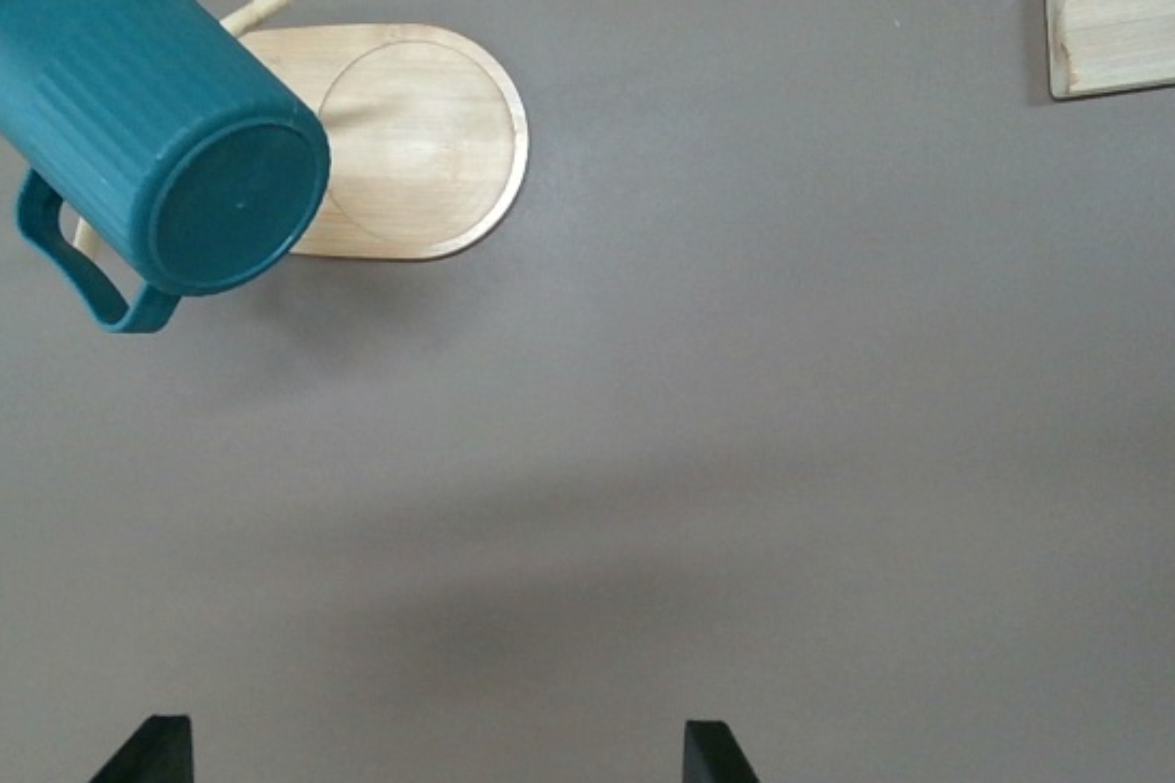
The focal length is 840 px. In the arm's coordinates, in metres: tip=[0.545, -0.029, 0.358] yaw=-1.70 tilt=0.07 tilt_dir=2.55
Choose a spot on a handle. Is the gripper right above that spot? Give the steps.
Handle: at (39, 205)
Spot straight below the gripper: (495, 432)
Offset right in the image ~ -0.158 m
Offset up in the image ~ 0.121 m
Image right, in the arm's axes = (cos(yaw), sin(yaw)) = (cos(-1.70), sin(-1.70)) = (-0.129, -0.992)
Image up, in the arm's axes = (-sin(yaw), cos(yaw)) = (0.992, -0.129)
Move = offset right * image right + offset up * image up = -0.158 * (-0.129, -0.992) + 0.121 * (0.992, -0.129) = (0.140, 0.141) m
New position = tip + move = (0.545, -0.029) + (0.140, 0.141) = (0.685, 0.112) m
Distance to move = sqrt(0.140**2 + 0.141**2) = 0.199 m
Lined up (within 0.02 m)? 0.199 >= 0.02, so no
